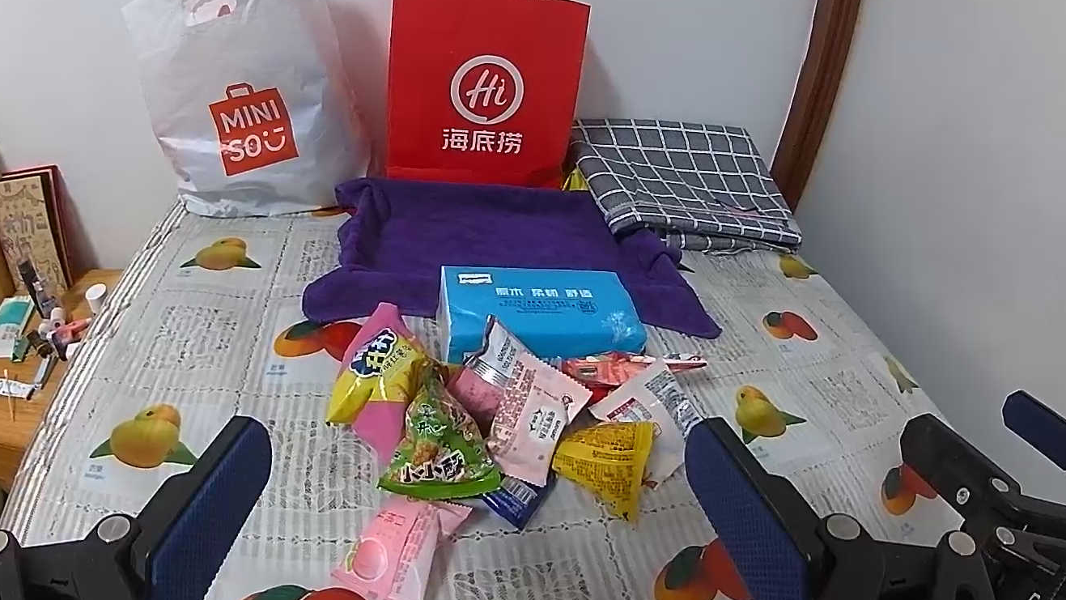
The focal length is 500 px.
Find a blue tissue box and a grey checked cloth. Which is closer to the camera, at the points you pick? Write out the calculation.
Blue tissue box: pixel (562, 314), depth ≈ 37.1 cm
Grey checked cloth: pixel (692, 182), depth ≈ 66.5 cm
Depths: 37.1 < 66.5
Closer: blue tissue box
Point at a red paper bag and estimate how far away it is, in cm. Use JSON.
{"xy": [486, 69], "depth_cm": 53.3}
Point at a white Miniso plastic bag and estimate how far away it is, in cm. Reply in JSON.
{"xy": [256, 124], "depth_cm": 49.8}
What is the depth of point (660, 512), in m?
0.294
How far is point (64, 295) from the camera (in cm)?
63.3
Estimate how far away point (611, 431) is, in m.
0.288
